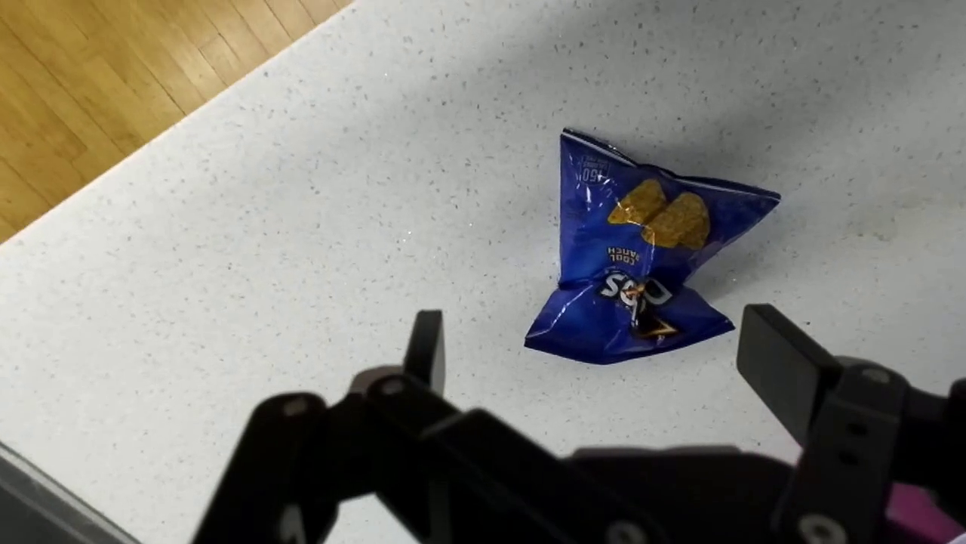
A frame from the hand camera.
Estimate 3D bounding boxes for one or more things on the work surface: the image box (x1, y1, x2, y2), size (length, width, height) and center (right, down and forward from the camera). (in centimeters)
- blue chip bag: [525, 129, 780, 364], [12.8, 12.6, 6.6], [10.0, -0.5, 35.0] cm

